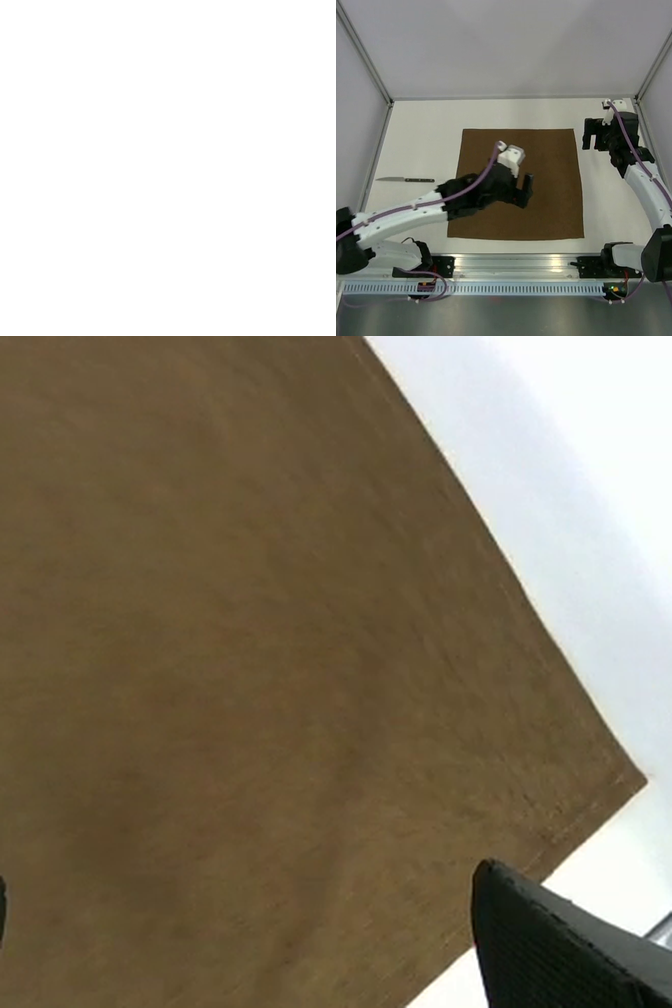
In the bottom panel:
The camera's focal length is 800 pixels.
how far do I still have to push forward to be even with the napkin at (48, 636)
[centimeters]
approximately 15.1 centimeters
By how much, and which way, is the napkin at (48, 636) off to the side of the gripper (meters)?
left by 0.070 meters
